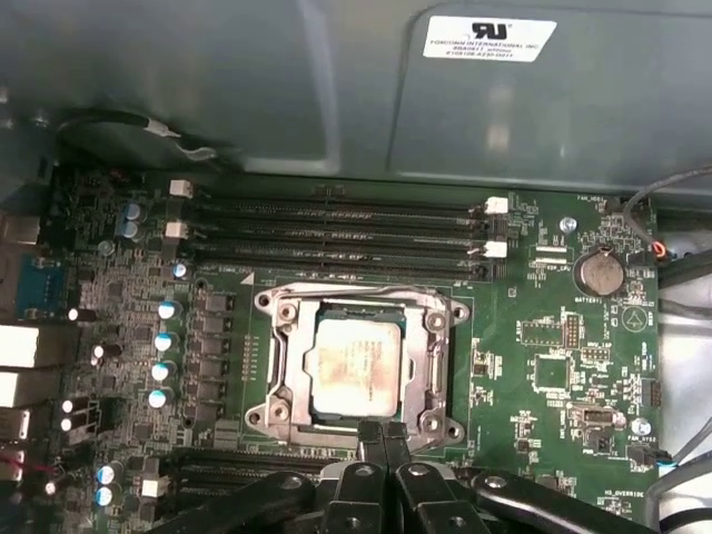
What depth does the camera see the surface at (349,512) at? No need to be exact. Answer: 9 centimeters.
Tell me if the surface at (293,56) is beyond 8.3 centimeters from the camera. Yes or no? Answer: Yes.
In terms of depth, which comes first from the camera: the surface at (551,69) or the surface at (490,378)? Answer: The surface at (551,69).
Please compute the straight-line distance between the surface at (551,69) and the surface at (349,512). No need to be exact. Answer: 12 centimeters.
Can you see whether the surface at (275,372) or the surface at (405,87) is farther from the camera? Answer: The surface at (275,372).
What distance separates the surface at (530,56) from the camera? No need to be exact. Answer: 12 centimeters.
